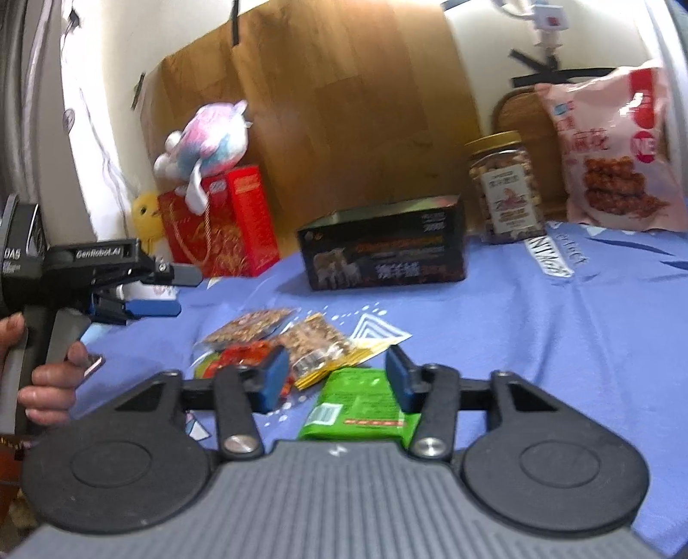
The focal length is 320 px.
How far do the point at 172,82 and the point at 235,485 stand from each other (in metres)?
0.805

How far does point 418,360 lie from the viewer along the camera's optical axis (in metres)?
0.227

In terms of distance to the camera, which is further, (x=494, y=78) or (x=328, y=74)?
(x=328, y=74)

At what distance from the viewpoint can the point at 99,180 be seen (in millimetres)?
678

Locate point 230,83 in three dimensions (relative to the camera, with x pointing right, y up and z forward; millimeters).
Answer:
(-215, 395, 544)

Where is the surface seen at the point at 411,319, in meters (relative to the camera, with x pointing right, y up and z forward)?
(0.069, -0.039, 0.283)

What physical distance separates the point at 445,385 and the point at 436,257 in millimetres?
270

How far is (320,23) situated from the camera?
0.440 m

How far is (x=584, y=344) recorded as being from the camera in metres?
0.171

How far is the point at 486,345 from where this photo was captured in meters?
0.212

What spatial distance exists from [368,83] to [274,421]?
1.668 ft

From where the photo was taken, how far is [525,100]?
1.281ft

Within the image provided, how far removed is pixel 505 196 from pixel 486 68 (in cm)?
23.2

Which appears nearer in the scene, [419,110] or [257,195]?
[419,110]

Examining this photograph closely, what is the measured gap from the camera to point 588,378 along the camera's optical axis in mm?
145

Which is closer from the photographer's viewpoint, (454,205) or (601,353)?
(601,353)

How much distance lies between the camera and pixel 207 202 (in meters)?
0.500
